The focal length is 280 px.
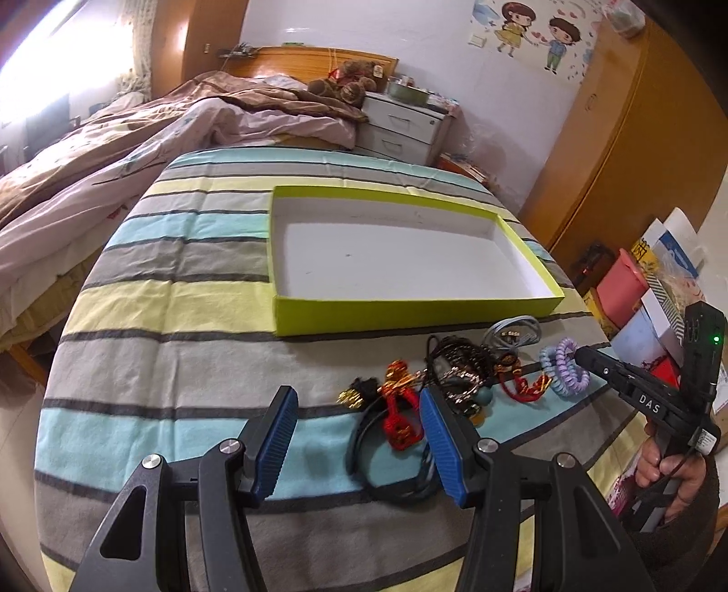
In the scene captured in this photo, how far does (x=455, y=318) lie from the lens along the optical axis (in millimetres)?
205

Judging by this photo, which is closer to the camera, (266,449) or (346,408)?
(266,449)

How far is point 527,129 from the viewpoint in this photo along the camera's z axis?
1.155m

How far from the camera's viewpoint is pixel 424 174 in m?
0.446

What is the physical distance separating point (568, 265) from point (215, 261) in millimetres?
1164

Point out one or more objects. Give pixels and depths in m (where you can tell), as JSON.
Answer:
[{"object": "dark beaded bracelet", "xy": [459, 360]}, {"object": "shallow lime-green box", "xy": [409, 310], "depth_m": 0.181}, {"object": "grey band", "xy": [513, 332]}, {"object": "striped bedspread", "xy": [183, 319], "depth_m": 0.160}]

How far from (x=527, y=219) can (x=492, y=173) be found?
409 mm

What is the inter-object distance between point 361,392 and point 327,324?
0.048m

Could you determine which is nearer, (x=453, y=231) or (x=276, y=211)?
(x=276, y=211)

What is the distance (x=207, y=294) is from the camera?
0.178m

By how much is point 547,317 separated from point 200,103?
36.56 inches

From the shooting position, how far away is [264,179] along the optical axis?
31.3cm

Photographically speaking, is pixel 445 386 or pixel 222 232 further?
pixel 222 232

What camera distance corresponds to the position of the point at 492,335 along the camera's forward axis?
0.194m

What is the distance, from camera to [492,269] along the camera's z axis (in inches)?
11.33

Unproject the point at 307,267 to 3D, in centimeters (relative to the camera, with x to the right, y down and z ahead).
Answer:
(-4.3, -4.0, 21.7)

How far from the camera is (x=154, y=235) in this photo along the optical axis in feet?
0.655

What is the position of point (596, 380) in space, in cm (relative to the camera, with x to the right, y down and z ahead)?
(25.7, 6.7, 21.9)
